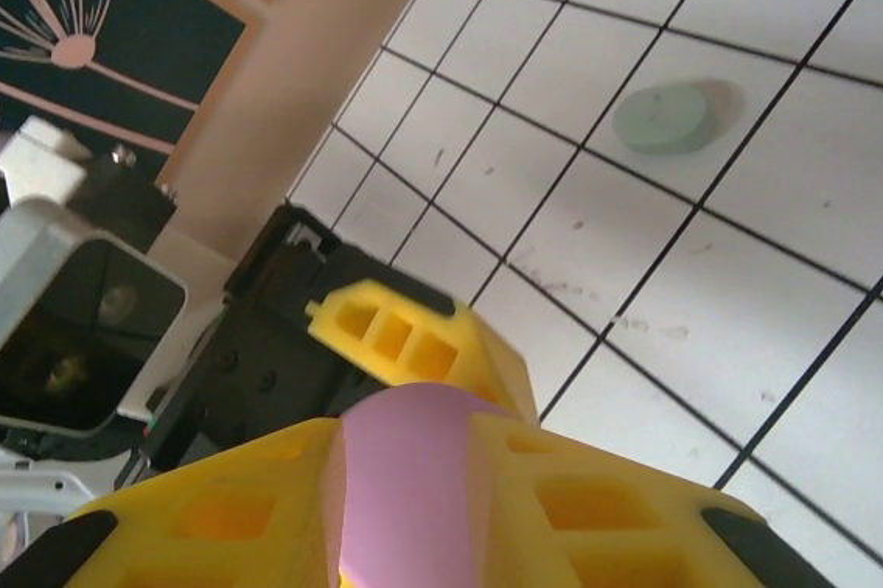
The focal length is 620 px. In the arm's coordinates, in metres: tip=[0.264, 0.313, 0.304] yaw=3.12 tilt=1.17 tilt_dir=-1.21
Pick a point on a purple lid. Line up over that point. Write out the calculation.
Purple lid: pixel (408, 479)
Going straight down, the gripper lands at: (829, 546)
Gap right in the image ≈ -0.015 m
Gap up in the image ≈ -0.001 m
Image right, in the arm's axes = (cos(yaw), sin(yaw)) = (cos(3.12), sin(3.12)) = (-1.000, 0.022)
Image up, in the arm's axes = (-sin(yaw), cos(yaw)) = (-0.022, -1.000)
Move = gap right · image right + gap up · image up = -0.015 · (-1.000, 0.022) + (-0.001) · (-0.022, -1.000) = (0.015, 0.001) m
New position = tip + move = (0.264, 0.313) + (0.015, 0.001) = (0.279, 0.314) m
Length of the move = √(0.015² + 0.001²) = 0.015 m
Lined up to begin with (within 0.02 m)? 0.015 < 0.02, so yes
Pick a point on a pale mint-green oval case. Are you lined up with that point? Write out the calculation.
Pale mint-green oval case: pixel (672, 115)
Going straight down, the gripper lands at: (829, 546)
Gap right in the image ≈ 0.001 m
Gap up in the image ≈ 0.232 m
Image right, in the arm's axes = (cos(yaw), sin(yaw)) = (cos(3.12), sin(3.12)) = (-1.000, 0.022)
Image up, in the arm's axes = (-sin(yaw), cos(yaw)) = (-0.022, -1.000)
Move = gap right · image right + gap up · image up = 0.001 · (-1.000, 0.022) + 0.232 · (-0.022, -1.000) = (-0.006, -0.232) m
New position = tip + move = (0.264, 0.313) + (-0.006, -0.232) = (0.258, 0.081) m
Length of the move = √((-0.006)² + (-0.232)²) = 0.232 m
Lined up (within 0.02 m)? 0.232 ≥ 0.02, so no
